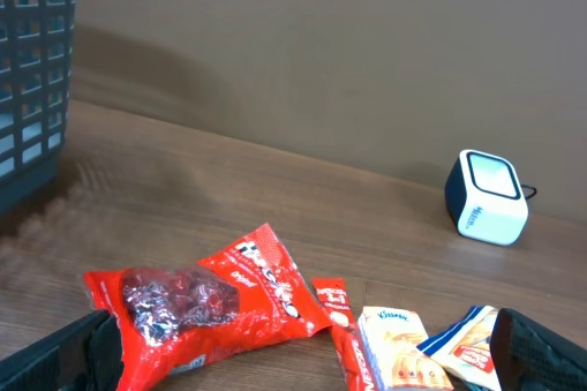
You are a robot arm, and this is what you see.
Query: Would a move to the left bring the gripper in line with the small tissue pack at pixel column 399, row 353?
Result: No.
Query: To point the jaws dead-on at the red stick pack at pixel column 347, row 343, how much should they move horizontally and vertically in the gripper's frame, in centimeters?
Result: Right 3.3 centimeters, down 15.9 centimeters.
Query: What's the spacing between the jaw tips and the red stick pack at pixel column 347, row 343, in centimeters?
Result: About 21.6 centimeters.
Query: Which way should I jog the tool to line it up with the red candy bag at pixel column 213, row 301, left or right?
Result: Left.
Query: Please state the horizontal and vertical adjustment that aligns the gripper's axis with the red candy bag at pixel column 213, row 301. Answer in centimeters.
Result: Left 6.6 centimeters, down 11.3 centimeters.
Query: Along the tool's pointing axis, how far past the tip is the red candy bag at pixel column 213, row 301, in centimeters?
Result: About 13.7 centimeters.
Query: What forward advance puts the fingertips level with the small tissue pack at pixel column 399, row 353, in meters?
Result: About 0.132 meters.
